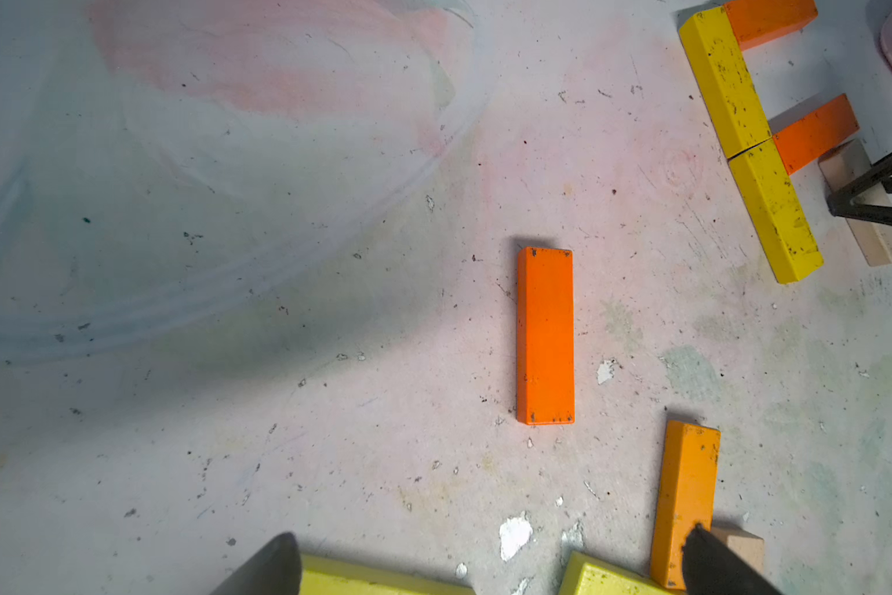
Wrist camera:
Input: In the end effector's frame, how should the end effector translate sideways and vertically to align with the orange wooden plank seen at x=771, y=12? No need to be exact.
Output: Move 19 cm right and 14 cm up.
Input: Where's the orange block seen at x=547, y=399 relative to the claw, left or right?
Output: Looks like right.
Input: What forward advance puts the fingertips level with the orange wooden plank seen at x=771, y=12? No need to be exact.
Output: Around 27 cm forward.
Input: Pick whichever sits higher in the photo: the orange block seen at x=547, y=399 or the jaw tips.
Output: The orange block seen at x=547, y=399 is higher in the photo.
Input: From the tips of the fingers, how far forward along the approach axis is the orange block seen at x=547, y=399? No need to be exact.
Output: It's 10 cm.
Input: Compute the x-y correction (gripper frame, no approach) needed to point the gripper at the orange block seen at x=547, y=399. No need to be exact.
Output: Go 3 cm right and 4 cm down.
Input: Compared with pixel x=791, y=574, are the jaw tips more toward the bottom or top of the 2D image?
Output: The jaw tips are closer to the top edge than pixel x=791, y=574.
